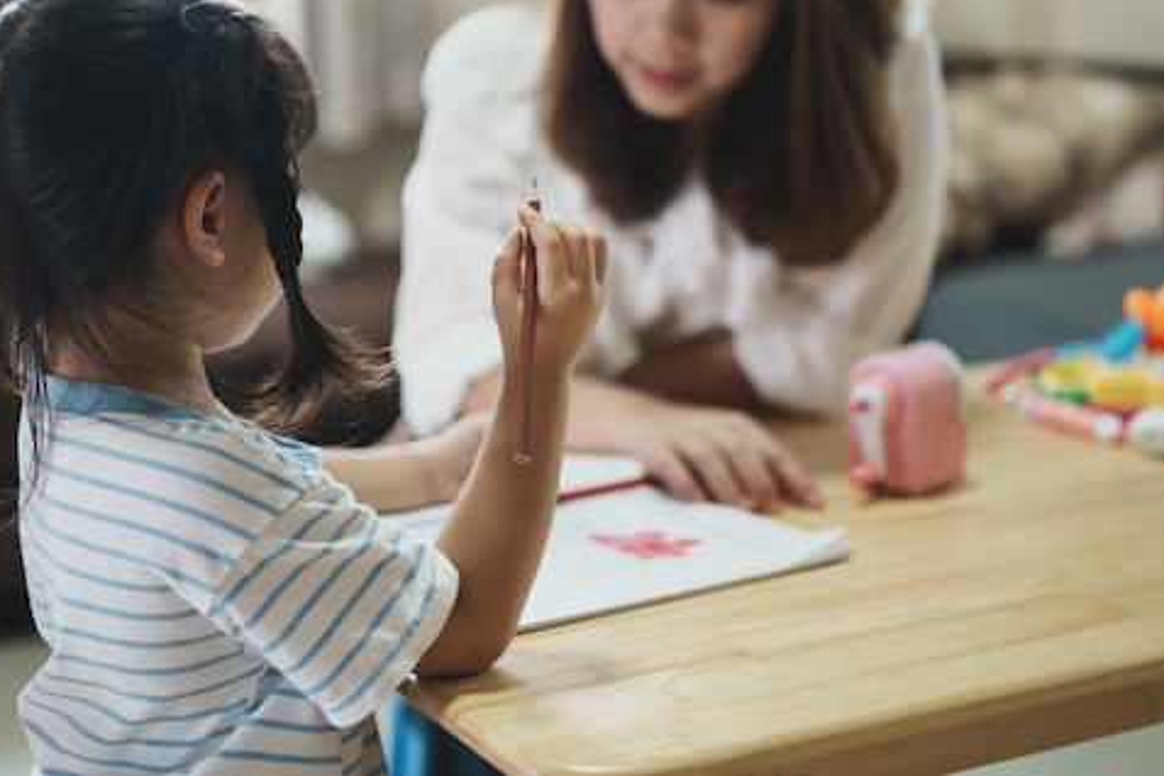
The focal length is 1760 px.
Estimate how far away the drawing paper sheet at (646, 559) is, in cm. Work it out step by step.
Edge pixels: (388, 519), (847, 550)
Physical size across the view: about 30.6 cm
Size in the image = sqrt((847 - 388)^2 + (550 - 519)^2) = 460 px
Distance = focal length * physical size / size in the image = 1760 * 30.6 / 460 = 117.1 cm
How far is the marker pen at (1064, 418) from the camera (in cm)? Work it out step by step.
Edge pixels: (1002, 396), (1125, 434)
Physical size across the view: about 10.8 cm
Size in the image = sqrt((1125 - 1002)^2 + (434 - 396)^2) = 129 px
Distance = focal length * physical size / size in the image = 1760 * 10.8 / 129 = 147.3 cm
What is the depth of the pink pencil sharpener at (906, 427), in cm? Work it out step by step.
Edge pixels: (916, 342), (916, 495)
Physical size across the view: about 11.4 cm
Size in the image = 495 - 342 = 153 px
Distance = focal length * physical size / size in the image = 1760 * 11.4 / 153 = 131.1 cm
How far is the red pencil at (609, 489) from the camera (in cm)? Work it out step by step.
Edge pixels: (556, 498), (650, 477)
Physical size across the view: about 7.3 cm
Size in the image = sqrt((650 - 556)^2 + (498 - 477)^2) = 96 px
Distance = focal length * physical size / size in the image = 1760 * 7.3 / 96 = 133.8 cm
